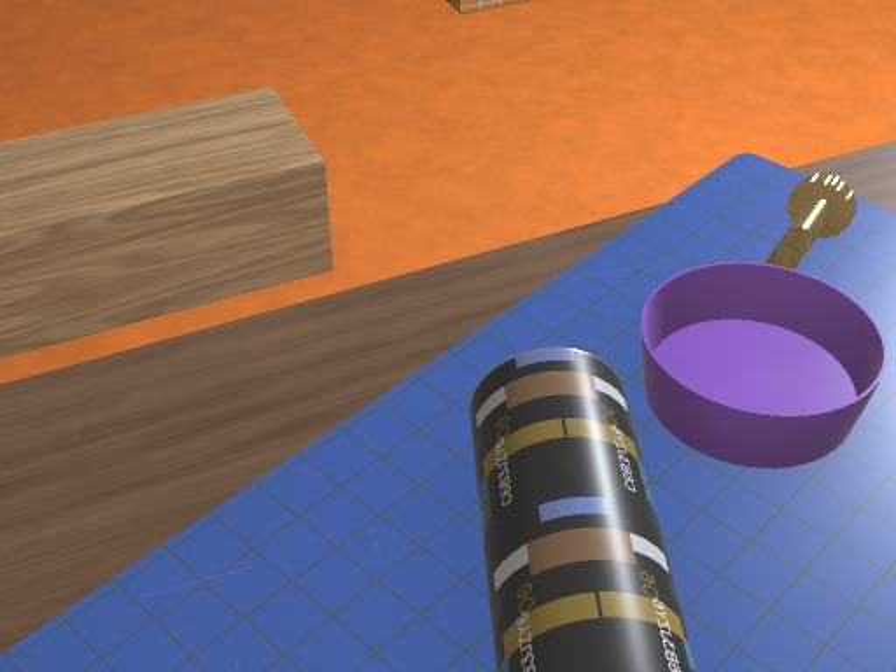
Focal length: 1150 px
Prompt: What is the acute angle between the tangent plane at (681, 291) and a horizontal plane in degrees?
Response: approximately 82°

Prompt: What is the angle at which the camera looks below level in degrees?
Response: approximately 40°

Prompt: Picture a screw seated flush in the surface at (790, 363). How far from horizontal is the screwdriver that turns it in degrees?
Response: approximately 90°

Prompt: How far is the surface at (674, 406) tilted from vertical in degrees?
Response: approximately 9°

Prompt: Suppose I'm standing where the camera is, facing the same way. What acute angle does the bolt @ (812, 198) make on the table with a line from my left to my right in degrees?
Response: approximately 58°

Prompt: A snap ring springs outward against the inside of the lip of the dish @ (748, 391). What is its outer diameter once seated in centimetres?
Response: approximately 8cm

